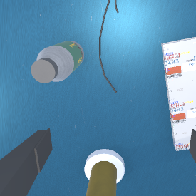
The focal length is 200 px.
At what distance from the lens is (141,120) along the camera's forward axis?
0.415 meters

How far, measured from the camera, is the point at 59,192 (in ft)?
1.677

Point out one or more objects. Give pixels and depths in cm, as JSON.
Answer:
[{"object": "bottle", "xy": [57, 62], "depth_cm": 26.7}]

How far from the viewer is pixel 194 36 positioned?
342 millimetres

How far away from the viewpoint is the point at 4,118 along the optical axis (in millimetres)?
452

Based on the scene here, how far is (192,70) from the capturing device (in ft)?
1.131

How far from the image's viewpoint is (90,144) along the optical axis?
0.451m
